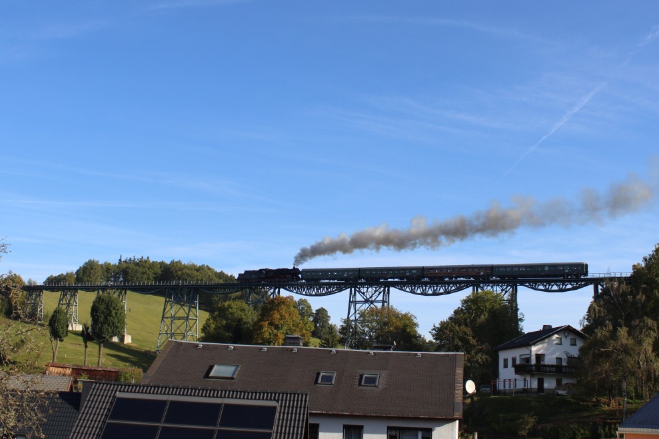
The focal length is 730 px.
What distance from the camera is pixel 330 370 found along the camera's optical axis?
29705 millimetres

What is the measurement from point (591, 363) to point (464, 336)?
15.1 metres

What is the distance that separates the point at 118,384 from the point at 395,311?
5554 centimetres

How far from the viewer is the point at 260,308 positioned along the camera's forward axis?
3074 inches

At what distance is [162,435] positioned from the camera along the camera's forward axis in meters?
14.4

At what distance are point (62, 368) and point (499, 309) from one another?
125 feet

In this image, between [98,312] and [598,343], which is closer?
[598,343]

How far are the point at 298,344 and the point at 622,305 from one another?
24.0m

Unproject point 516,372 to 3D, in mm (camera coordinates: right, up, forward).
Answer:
(14376, -11769, 56311)

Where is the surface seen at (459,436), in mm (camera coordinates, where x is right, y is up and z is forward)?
(7147, -11925, 40151)

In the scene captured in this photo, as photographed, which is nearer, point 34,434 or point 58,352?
point 34,434

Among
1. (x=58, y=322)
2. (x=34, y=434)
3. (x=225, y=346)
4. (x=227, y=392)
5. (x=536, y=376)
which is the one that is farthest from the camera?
(x=58, y=322)

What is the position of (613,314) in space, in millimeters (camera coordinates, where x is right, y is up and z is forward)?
(18552, -6190, 47877)

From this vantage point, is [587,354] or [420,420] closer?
[420,420]

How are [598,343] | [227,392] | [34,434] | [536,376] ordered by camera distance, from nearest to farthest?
[227,392] < [34,434] < [598,343] < [536,376]

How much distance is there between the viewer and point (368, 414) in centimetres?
2617

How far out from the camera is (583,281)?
6723cm

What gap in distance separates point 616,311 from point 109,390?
1564 inches

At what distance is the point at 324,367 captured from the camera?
30.0 m

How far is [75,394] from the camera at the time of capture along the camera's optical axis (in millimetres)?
27433

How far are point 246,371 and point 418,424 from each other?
7741 mm

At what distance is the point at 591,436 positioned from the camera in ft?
130

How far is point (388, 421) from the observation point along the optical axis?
86.3ft
